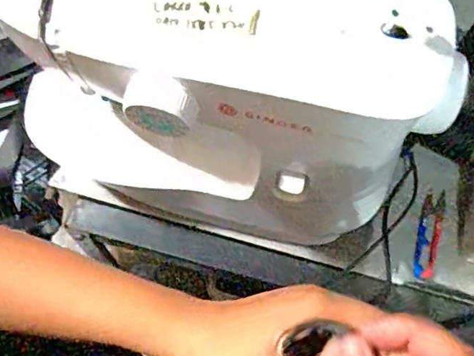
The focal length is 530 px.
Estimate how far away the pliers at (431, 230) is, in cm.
58.9
